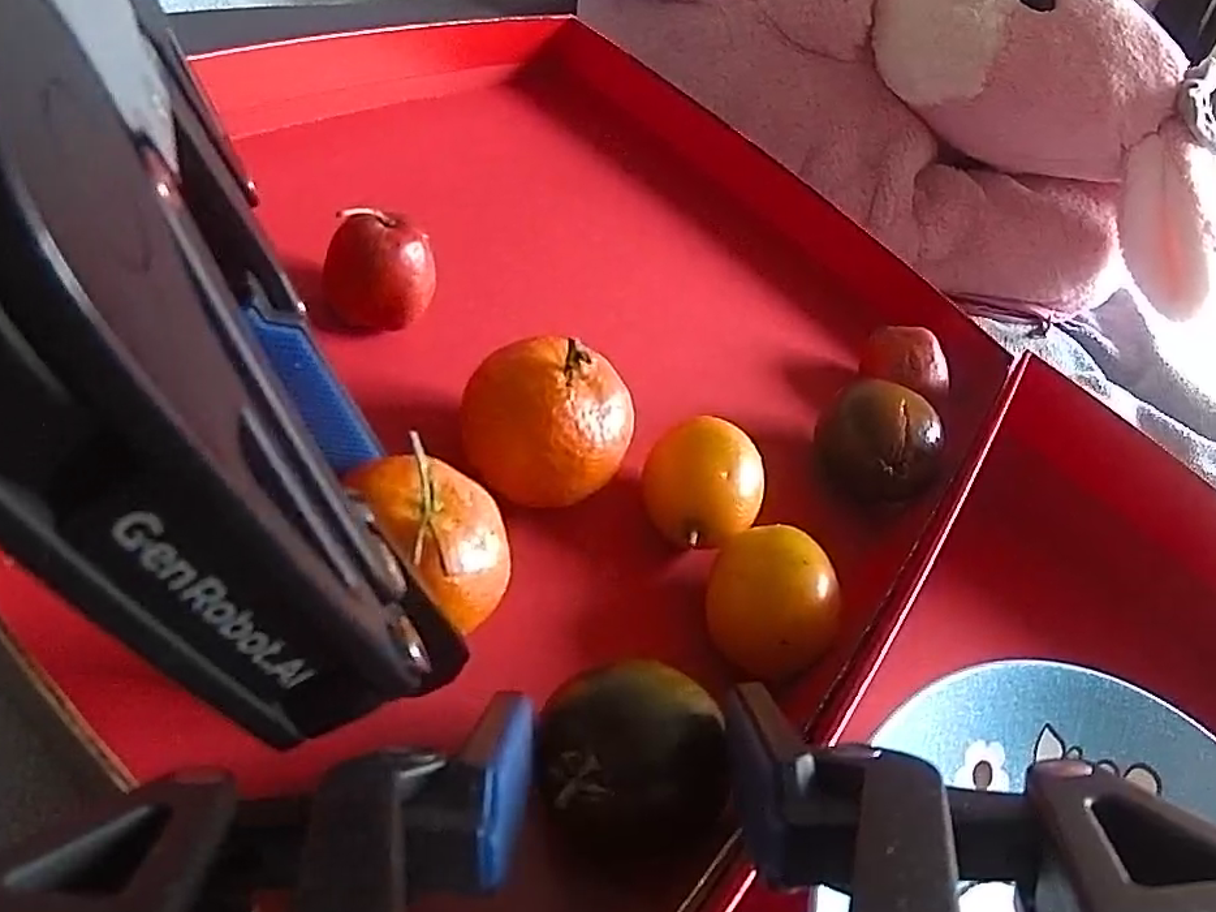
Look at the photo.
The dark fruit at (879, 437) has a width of 3.9cm.
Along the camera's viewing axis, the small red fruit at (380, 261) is 23.3cm out.
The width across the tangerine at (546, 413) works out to 4.0cm.
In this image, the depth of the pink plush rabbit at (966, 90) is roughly 43.5cm.
